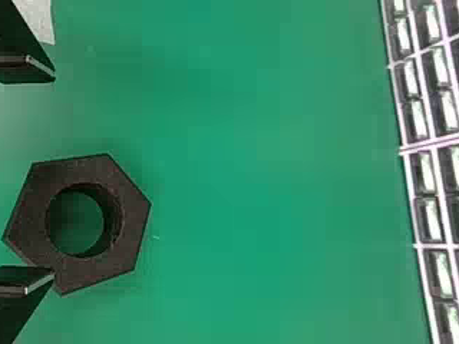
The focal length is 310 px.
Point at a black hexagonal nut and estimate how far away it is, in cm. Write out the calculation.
Location: (89, 175)
Opposite edges: (31, 172), (130, 272)
Apparent size = sqrt((130 - 31)^2 + (272 - 172)^2) = 141 px
True size ≈ 9.2 cm
Depth = focal length * true size / apparent size = 310 * 9.2 / 141 = 20.2 cm
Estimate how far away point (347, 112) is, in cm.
48.1
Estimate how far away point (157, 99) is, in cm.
30.5
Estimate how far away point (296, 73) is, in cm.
42.8
